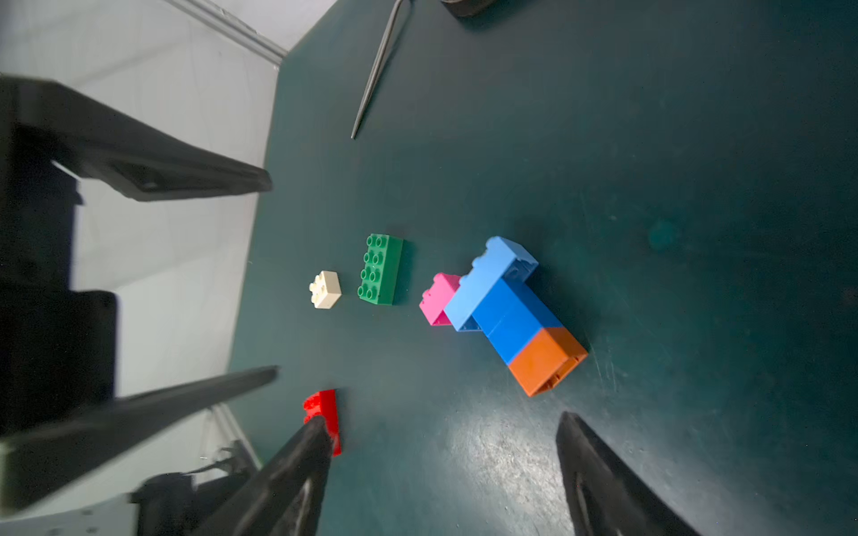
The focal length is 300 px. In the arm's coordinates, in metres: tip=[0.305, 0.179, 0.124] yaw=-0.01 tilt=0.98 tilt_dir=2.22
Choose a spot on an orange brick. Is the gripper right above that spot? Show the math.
Orange brick: at (552, 354)
Where the gripper would land: (571, 395)
Gap right in the picture ≈ 0.005 m, ignoring height (the point only appears left of the landing spot because of the viewpoint)
Gap up in the picture ≈ 0.022 m
Picture right, in the arm's axes = (cos(yaw), sin(yaw)) = (cos(-0.01), sin(-0.01)) = (1.000, -0.010)
Picture up, in the arm's axes = (-sin(yaw), cos(yaw)) = (0.010, 1.000)
Move = gap right · picture right + gap up · picture up = 0.005 · (1.000, -0.010) + 0.022 · (0.010, 1.000) = (0.005, 0.022) m
Target = tip + move = (0.305, 0.179) + (0.005, 0.022) = (0.310, 0.201) m
Distance to move = √(0.005² + 0.022²) = 0.023 m
Lined up (within 0.02 m)? 0.023 ≥ 0.02, so no
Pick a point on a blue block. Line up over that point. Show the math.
Blue block: at (511, 315)
Where the gripper would land: (571, 395)
Gap right in the picture ≈ -0.017 m
Gap up in the picture ≈ 0.043 m
Picture right, in the arm's axes = (cos(yaw), sin(yaw)) = (cos(-0.01), sin(-0.01)) = (1.000, -0.010)
Picture up, in the arm's axes = (-sin(yaw), cos(yaw)) = (0.010, 1.000)
Move = gap right · picture right + gap up · picture up = -0.017 · (1.000, -0.010) + 0.043 · (0.010, 1.000) = (-0.017, 0.043) m
Target = tip + move = (0.305, 0.179) + (-0.017, 0.043) = (0.288, 0.222) m
Distance to move = √((-0.017)² + 0.043²) = 0.046 m
Lined up before moving (within 0.02 m)? 0.046 ≥ 0.02, so no
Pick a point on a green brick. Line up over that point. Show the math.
Green brick: at (382, 255)
Where the gripper would land: (571, 395)
Gap right in the picture ≈ -0.159 m
Gap up in the picture ≈ 0.105 m
Picture right, in the arm's axes = (cos(yaw), sin(yaw)) = (cos(-0.01), sin(-0.01)) = (1.000, -0.010)
Picture up, in the arm's axes = (-sin(yaw), cos(yaw)) = (0.010, 1.000)
Move = gap right · picture right + gap up · picture up = -0.159 · (1.000, -0.010) + 0.105 · (0.010, 1.000) = (-0.158, 0.107) m
Target = tip + move = (0.305, 0.179) + (-0.158, 0.107) = (0.147, 0.286) m
Distance to move = √((-0.158)² + 0.107²) = 0.191 m
Lined up before moving (within 0.02 m)? 0.191 ≥ 0.02, so no
